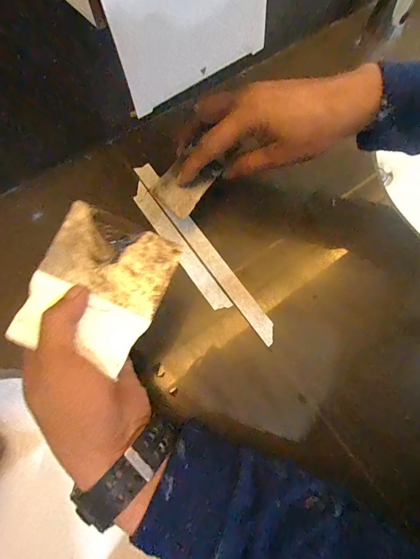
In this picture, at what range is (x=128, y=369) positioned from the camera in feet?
0.825

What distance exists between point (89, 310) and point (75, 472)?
9.9 centimetres

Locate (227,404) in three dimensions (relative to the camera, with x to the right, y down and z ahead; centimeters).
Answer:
(1.6, 11.4, 28.8)

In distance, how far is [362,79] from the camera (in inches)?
9.72

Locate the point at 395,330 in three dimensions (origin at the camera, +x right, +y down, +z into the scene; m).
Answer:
(0.200, 0.055, 0.334)

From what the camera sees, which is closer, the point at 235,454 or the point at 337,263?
the point at 235,454

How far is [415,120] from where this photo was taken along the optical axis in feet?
0.837

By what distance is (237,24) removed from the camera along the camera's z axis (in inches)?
8.57

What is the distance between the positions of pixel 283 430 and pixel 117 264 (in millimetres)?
204

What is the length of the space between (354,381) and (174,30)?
333 mm

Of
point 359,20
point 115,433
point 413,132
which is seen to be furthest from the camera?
point 359,20

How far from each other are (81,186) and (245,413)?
0.995 feet

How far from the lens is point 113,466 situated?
0.627 feet

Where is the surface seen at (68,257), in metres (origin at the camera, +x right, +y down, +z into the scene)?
(-0.103, -0.016, 0.232)

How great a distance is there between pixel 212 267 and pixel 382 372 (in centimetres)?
20.9

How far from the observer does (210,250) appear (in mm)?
334

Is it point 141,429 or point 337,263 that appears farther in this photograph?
point 337,263

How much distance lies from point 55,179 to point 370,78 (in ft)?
1.082

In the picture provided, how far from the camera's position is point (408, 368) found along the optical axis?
32.2cm

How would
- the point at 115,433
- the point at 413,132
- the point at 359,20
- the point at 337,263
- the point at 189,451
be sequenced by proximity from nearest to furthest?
the point at 115,433
the point at 189,451
the point at 413,132
the point at 337,263
the point at 359,20

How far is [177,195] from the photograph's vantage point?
308mm

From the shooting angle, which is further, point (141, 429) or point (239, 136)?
point (239, 136)

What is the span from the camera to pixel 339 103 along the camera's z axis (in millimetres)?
247
